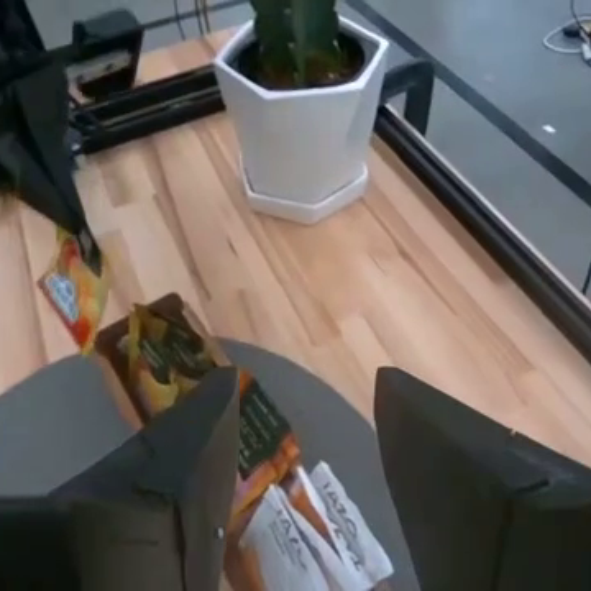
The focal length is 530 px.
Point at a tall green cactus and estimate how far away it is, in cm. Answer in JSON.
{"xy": [286, 32], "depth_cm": 40.2}
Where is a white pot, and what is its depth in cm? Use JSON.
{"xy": [304, 128], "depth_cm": 42.6}
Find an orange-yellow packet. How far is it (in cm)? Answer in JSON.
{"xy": [74, 288], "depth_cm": 29.0}
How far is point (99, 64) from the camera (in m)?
0.30
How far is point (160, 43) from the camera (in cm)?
233.3
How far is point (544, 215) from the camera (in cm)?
159.6
